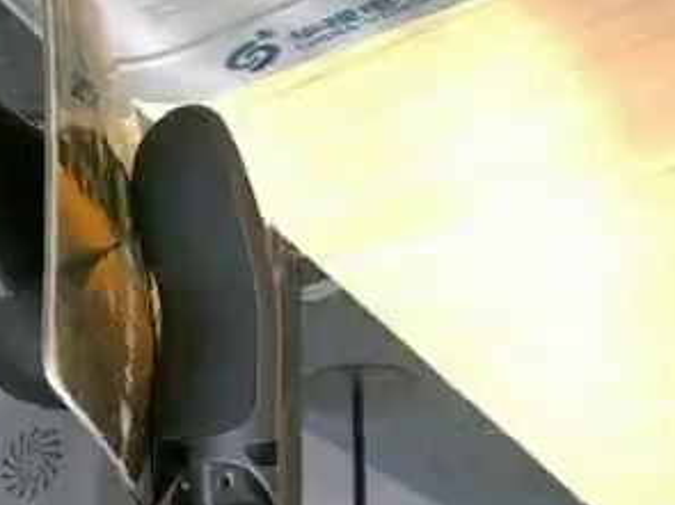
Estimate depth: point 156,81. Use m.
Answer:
0.174
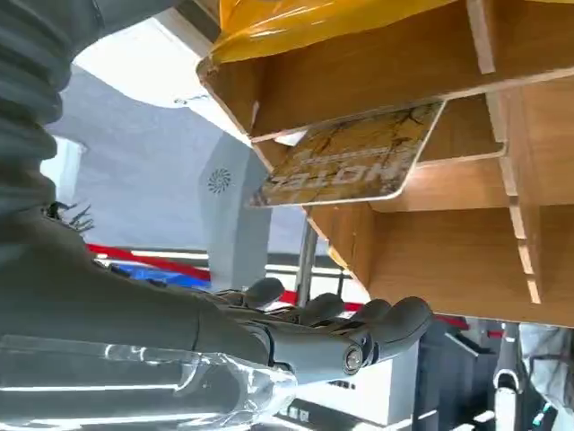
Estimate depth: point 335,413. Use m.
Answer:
5.041
